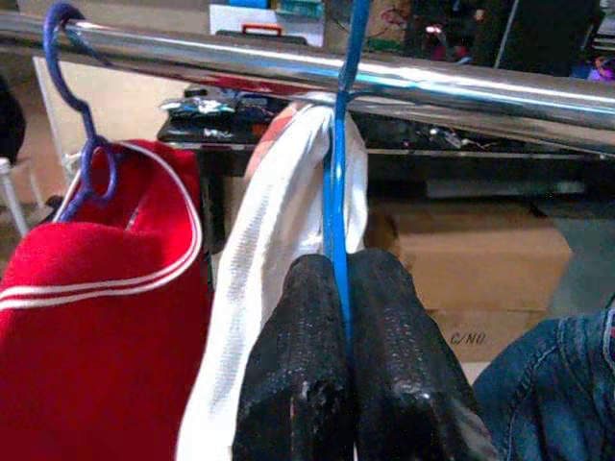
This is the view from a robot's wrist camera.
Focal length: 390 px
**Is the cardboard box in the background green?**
No, the cardboard box is brown.

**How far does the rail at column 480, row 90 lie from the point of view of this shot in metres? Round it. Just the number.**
0.14

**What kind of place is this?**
It looks like a cluttered indoor workspace or lab with boxes and equipment in the background.

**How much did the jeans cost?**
I can't tell the price of the jeans from the photo.

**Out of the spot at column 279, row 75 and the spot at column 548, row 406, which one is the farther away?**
spot at column 548, row 406

